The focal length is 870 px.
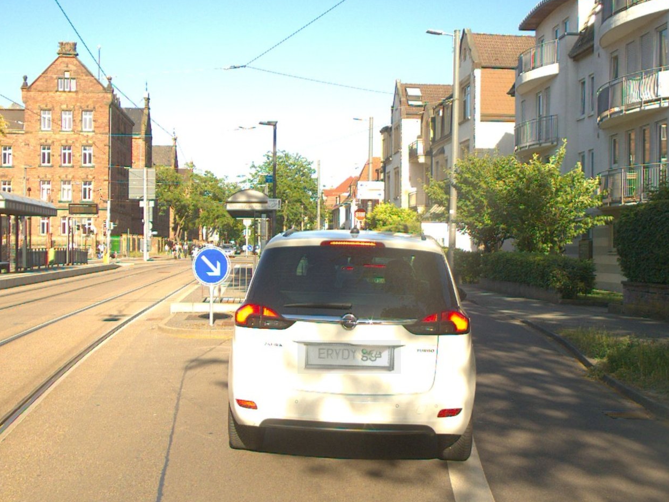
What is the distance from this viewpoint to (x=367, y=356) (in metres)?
5.83

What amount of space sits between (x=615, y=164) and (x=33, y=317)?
67.6 ft

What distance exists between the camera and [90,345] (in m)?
13.3

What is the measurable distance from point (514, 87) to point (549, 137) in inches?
232

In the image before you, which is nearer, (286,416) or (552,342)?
(286,416)

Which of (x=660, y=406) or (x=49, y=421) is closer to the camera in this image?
(x=49, y=421)

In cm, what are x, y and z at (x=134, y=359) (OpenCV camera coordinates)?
(-270, 139, 1166)

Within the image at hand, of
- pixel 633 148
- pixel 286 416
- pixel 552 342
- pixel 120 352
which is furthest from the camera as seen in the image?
pixel 633 148

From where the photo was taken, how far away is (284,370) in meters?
5.89

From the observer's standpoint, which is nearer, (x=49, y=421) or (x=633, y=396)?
(x=49, y=421)

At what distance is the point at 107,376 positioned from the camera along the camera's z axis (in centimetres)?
1010

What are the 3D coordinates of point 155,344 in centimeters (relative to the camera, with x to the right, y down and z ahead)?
(-276, 137, 1331)

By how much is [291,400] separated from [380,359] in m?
0.65

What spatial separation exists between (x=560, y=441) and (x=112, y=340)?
28.0 ft

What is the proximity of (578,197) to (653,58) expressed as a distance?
191 inches

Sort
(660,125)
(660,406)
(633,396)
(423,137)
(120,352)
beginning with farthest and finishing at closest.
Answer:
(423,137), (660,125), (120,352), (633,396), (660,406)

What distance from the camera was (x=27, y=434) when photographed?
705 centimetres

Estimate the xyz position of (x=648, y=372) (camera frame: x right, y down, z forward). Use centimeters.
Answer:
(370, 136, 1029)

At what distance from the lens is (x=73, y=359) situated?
37.9 ft

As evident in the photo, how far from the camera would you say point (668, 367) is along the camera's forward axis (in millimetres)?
10276

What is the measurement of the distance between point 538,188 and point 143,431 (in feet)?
76.6

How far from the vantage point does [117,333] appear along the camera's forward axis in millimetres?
15109

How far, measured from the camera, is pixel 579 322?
57.4 ft
